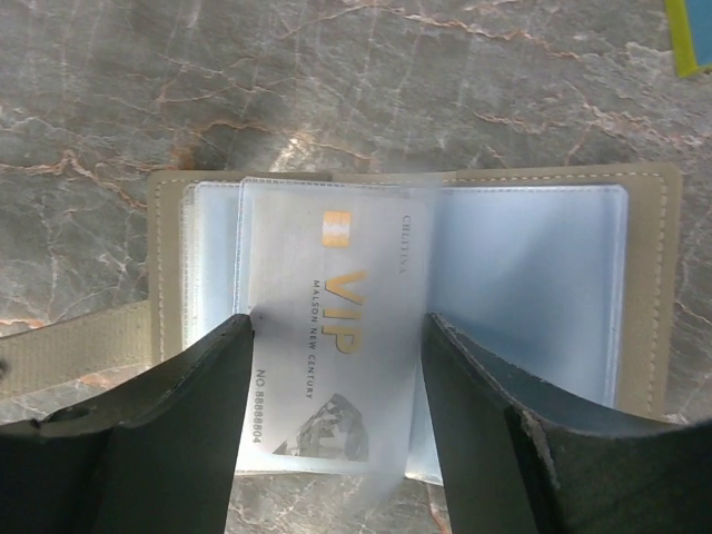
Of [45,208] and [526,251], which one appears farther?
[45,208]

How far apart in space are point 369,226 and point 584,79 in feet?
0.270

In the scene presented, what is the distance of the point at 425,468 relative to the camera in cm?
15.6

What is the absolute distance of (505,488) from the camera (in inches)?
3.00

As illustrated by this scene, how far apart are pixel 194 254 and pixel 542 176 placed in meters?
0.109

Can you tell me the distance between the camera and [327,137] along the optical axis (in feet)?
0.536

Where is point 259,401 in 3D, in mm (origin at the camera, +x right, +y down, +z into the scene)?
(-31, 43, 152)

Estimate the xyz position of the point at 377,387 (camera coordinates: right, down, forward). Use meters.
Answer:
(0.007, 0.038, 0.151)

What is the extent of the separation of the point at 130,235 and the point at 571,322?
153 mm

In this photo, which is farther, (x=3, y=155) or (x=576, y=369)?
(x=3, y=155)

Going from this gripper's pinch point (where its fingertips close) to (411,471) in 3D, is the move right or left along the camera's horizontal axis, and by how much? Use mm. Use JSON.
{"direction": "right", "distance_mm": 24}

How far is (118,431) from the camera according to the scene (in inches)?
2.39

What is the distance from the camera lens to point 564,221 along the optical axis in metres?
0.138

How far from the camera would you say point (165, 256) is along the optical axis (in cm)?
15.4

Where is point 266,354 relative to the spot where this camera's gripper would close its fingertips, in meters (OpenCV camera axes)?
(-0.023, 0.010, 0.002)

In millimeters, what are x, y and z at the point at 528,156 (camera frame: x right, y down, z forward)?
(56, -36, 156)

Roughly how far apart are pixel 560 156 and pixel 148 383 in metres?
0.136

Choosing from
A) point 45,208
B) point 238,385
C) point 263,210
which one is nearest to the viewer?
point 238,385

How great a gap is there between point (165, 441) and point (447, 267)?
9.7 cm

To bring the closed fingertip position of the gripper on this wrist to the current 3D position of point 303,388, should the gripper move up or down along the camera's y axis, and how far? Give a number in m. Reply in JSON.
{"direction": "down", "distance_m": 0.021}

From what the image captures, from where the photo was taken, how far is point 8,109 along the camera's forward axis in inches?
6.97

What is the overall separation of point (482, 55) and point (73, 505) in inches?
6.19

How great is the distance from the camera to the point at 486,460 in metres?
0.086

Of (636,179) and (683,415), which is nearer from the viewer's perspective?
(636,179)

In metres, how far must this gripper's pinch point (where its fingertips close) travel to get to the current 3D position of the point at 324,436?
0.037

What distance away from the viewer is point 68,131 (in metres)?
0.175

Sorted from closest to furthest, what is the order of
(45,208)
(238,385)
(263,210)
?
(238,385), (263,210), (45,208)
